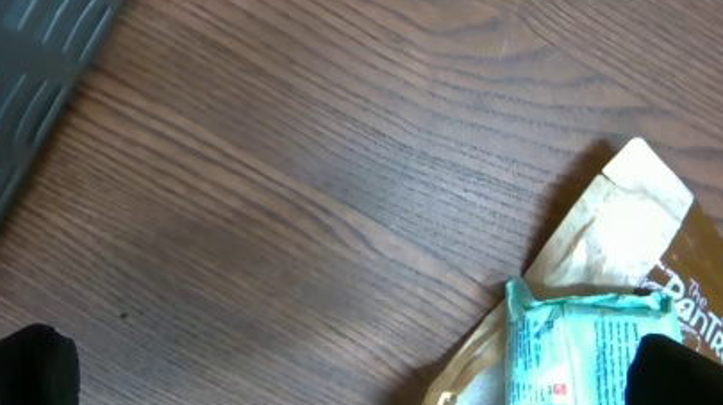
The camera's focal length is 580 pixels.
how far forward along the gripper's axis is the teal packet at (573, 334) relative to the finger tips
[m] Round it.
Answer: I'd say 0.12 m.
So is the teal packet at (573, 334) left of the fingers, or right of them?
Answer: The teal packet at (573, 334)? right.
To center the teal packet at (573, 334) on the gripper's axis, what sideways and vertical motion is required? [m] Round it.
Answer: You'd move 0.10 m right and 0.11 m down.
